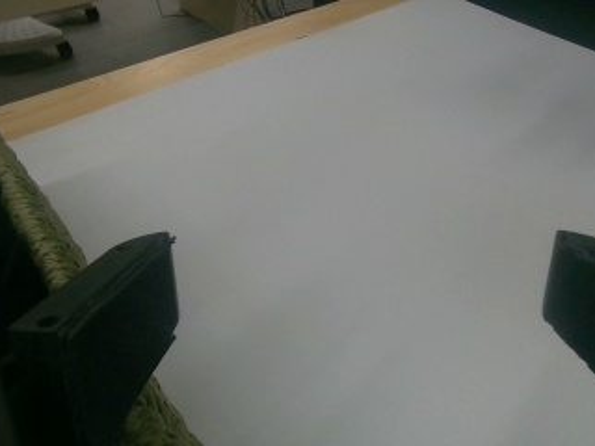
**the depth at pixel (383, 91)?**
16.2 inches.

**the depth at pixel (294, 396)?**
8.2 inches.

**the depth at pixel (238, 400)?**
8.2 inches.

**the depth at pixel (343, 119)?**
14.8 inches.

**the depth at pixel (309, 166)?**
13.1 inches.

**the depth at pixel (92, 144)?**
13.6 inches.

